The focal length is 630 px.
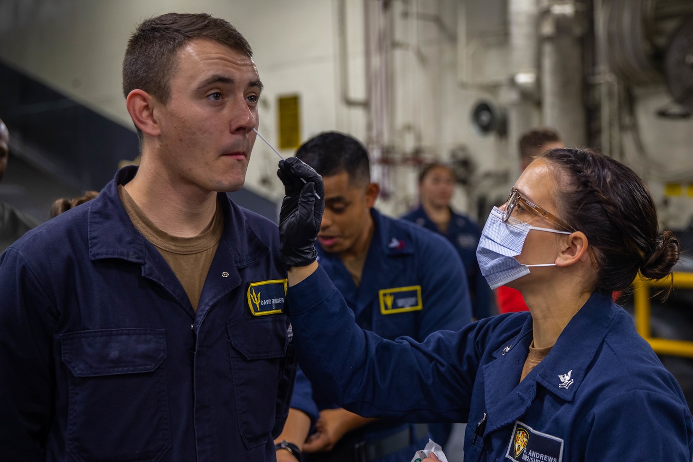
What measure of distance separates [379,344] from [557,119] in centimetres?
472

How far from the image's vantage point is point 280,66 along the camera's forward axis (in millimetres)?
7871

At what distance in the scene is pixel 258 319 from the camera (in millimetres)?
1497

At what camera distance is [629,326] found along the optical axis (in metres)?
1.39

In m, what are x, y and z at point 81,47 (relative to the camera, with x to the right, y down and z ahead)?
(-4.03, -2.78, 9.60)

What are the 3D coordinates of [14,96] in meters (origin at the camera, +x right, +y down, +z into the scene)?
(-5.01, -2.03, 9.52)

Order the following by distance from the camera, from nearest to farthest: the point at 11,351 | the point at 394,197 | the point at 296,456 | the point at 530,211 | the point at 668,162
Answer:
the point at 11,351 → the point at 530,211 → the point at 296,456 → the point at 668,162 → the point at 394,197

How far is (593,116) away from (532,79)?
2.56 feet

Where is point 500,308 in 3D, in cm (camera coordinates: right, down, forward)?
(86, 44, 353)

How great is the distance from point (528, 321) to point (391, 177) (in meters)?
5.61

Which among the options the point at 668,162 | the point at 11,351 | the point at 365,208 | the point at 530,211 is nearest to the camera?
the point at 11,351

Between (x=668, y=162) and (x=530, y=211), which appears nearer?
(x=530, y=211)

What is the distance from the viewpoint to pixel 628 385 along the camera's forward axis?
1.21m

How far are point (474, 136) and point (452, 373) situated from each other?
224 inches

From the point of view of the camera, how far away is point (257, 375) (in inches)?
57.5

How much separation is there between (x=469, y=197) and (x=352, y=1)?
263 centimetres

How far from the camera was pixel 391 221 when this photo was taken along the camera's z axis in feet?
8.05

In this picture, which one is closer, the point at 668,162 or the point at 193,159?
the point at 193,159

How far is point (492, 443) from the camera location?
1440 mm

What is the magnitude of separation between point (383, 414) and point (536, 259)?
0.60 meters

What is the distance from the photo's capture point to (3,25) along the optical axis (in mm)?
10477

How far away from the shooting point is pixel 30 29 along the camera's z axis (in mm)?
10242

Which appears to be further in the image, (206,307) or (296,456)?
(296,456)
